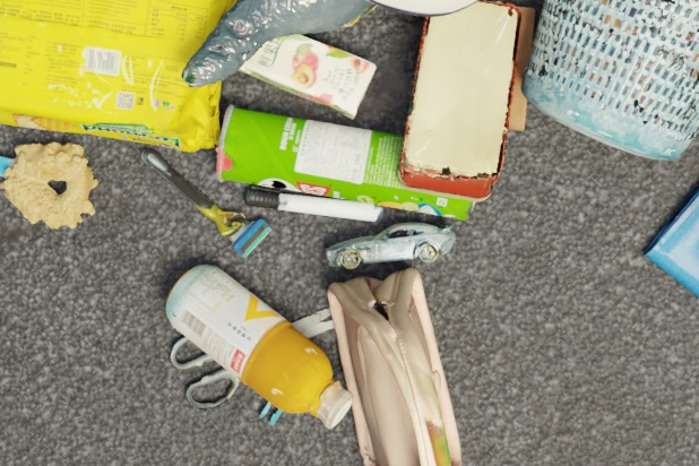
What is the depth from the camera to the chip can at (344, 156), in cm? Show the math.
Opposite edges: (216, 156), (474, 200)
Actual span across the view ≈ 23.9 cm
Span in the image = √((474 - 216)² + (200 - 156)²) = 262 px
Focal length ≈ 1040 px
Depth = focal length × actual span / span in the image = 1040 × 23.9 / 262 = 94.9 cm
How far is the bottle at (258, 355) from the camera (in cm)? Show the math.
Opposite edges: (169, 290), (339, 422)
Actual span across the view ≈ 19.2 cm
Span in the image = √((339 - 169)² + (422 - 290)²) = 215 px
Depth = focal length × actual span / span in the image = 1040 × 19.2 / 215 = 92.9 cm
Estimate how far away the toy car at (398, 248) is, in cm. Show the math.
Opposite edges: (325, 251), (455, 239)
Actual span across the view ≈ 12.0 cm
Span in the image = √((455 - 325)² + (251 - 239)²) = 131 px
Depth = focal length × actual span / span in the image = 1040 × 12.0 / 131 = 95.3 cm
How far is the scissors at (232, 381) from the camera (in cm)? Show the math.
Opposite edges: (170, 361), (332, 327)
Actual span across the view ≈ 15.6 cm
Span in the image = √((332 - 170)² + (361 - 327)²) = 166 px
Depth = focal length × actual span / span in the image = 1040 × 15.6 / 166 = 97.7 cm
